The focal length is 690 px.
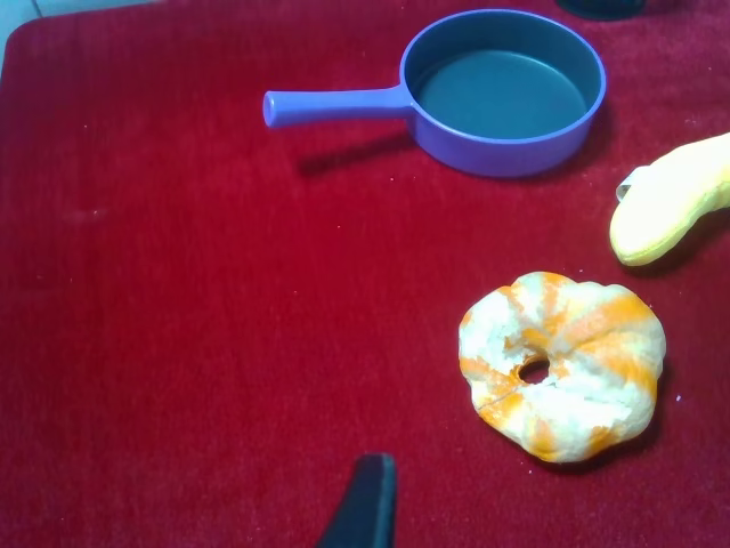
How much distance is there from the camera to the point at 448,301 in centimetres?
42.0

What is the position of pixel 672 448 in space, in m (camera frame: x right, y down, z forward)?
(0.157, 0.089, 0.365)

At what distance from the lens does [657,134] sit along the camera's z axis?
49.7 centimetres

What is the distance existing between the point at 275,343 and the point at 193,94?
231 millimetres

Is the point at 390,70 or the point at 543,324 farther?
the point at 390,70

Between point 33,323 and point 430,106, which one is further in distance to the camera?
point 430,106

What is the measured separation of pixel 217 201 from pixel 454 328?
184 mm

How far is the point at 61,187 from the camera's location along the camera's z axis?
477mm

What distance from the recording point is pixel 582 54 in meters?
0.50

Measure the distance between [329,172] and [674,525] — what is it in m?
0.30

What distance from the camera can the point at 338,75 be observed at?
1.773 feet

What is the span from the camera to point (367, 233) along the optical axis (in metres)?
0.45

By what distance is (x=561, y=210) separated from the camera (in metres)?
0.46

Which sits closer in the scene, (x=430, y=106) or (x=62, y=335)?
(x=62, y=335)

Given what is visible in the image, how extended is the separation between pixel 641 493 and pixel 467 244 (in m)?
0.18

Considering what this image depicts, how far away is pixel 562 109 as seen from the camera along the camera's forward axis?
507mm

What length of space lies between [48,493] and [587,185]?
37.4cm

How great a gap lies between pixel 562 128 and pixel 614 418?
232 mm

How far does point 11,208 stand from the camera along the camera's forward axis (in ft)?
1.53

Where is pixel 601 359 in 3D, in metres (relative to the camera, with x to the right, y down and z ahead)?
(0.115, 0.040, 0.348)

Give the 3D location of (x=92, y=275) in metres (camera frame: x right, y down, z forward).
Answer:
(-0.174, -0.002, 0.434)
